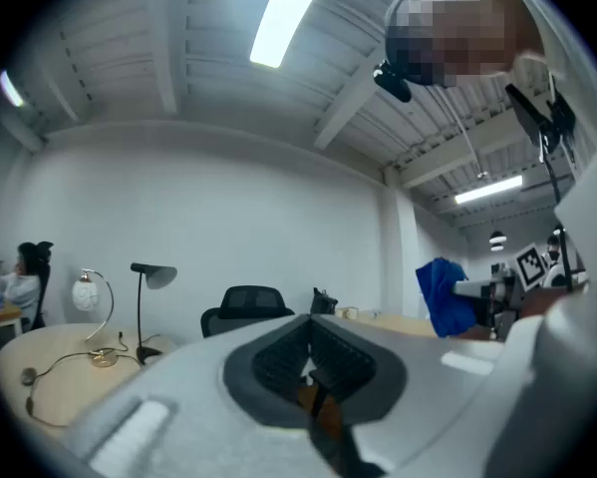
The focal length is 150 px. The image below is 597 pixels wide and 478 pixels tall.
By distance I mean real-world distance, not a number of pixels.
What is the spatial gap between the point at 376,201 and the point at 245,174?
1.852m

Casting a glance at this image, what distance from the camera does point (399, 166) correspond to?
2.155m

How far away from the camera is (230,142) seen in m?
1.277

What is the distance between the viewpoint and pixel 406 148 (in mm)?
1761

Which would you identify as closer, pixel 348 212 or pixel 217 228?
pixel 217 228

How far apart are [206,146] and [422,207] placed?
12.591ft

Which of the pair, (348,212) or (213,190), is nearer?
(213,190)

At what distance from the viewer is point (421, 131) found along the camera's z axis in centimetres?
141.4

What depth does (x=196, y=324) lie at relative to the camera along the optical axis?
951mm

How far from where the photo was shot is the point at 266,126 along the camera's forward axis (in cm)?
138.5

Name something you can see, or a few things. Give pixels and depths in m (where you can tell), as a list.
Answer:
- chair (244,305): 0.669 m
- blue cloth (441,296)

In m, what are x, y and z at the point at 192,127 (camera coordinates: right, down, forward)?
(-1.032, -1.099, 1.102)

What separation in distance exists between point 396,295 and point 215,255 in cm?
227.4

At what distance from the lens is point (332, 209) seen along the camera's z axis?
1.710 meters

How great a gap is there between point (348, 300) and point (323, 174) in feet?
5.060

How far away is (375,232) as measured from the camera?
199.3cm

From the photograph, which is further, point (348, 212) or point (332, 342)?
point (348, 212)

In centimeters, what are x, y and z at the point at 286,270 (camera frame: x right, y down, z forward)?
(-11.2, 29.7, 137.5)
